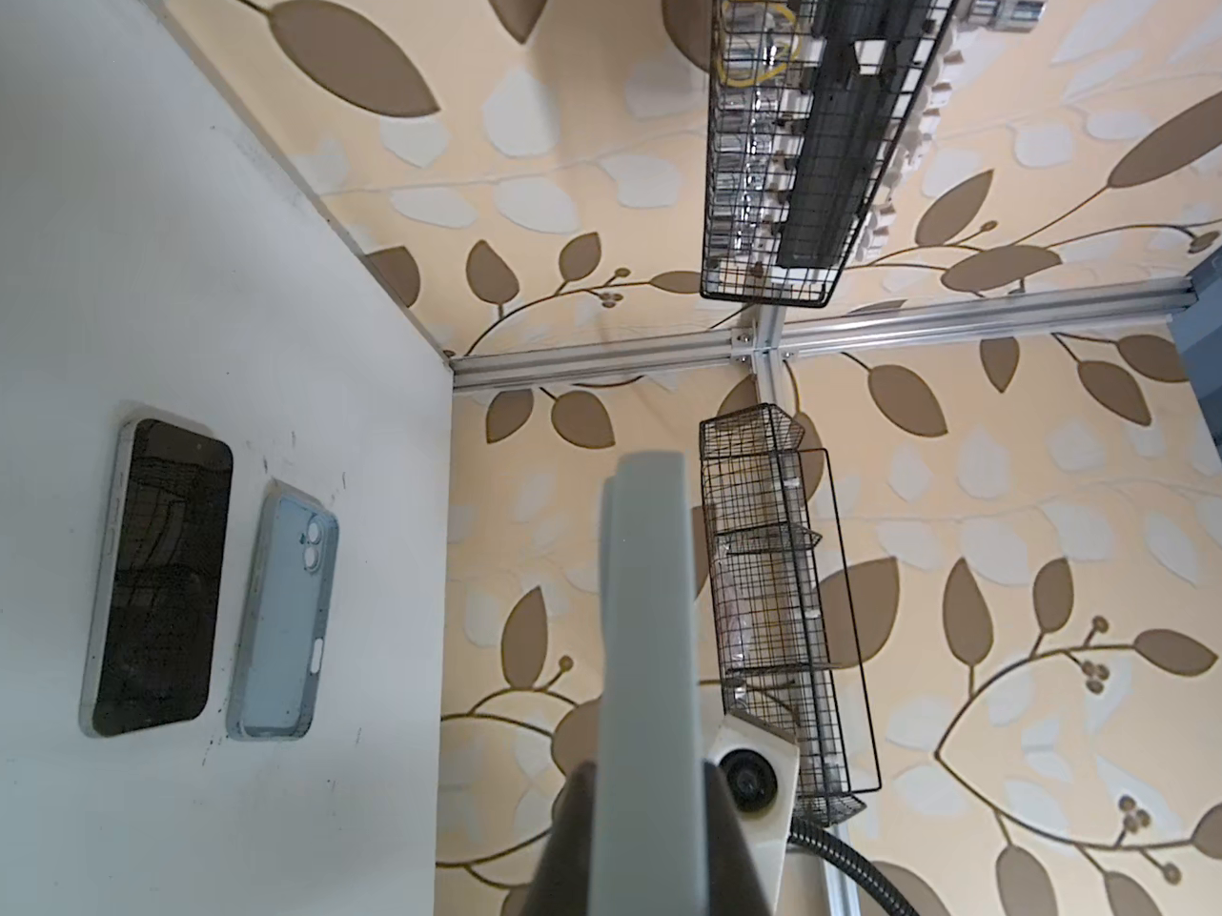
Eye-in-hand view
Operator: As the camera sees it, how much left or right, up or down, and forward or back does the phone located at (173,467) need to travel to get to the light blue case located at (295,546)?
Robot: right 1 centimeter, down 6 centimeters, forward 11 centimeters
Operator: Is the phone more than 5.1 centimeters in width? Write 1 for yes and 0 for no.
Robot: 1
